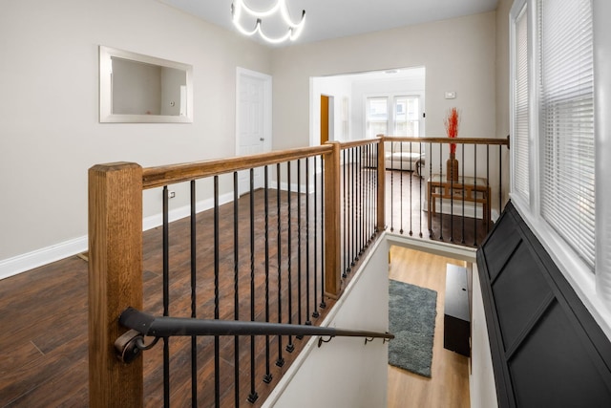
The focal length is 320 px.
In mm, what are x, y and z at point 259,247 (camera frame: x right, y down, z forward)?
(-436, 414, 2977)

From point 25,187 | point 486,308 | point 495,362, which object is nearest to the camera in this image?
point 495,362

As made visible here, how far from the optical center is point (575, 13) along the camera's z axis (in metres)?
1.29

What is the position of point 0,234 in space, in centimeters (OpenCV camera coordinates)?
(-236, 24, 244)

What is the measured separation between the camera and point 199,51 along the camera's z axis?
13.4 ft

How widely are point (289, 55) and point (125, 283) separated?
5.27m

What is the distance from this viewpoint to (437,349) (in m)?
4.91

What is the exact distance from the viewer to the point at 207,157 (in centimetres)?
435

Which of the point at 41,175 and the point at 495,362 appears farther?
the point at 41,175

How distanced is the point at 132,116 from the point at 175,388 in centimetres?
290

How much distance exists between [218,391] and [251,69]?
15.7ft

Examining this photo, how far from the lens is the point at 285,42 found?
5016 millimetres

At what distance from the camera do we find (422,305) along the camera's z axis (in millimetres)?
5738

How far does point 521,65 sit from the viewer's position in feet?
7.73

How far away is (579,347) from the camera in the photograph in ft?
3.69

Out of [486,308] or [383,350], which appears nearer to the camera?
[486,308]

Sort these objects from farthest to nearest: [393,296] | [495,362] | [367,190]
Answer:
[393,296]
[367,190]
[495,362]

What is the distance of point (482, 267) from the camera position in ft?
8.52

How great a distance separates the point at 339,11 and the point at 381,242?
2.80 m

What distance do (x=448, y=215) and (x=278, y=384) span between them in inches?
130

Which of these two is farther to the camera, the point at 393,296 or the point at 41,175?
the point at 393,296

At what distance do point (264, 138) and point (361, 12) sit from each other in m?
2.45

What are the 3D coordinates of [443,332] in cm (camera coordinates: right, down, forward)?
(224, 208, 514)
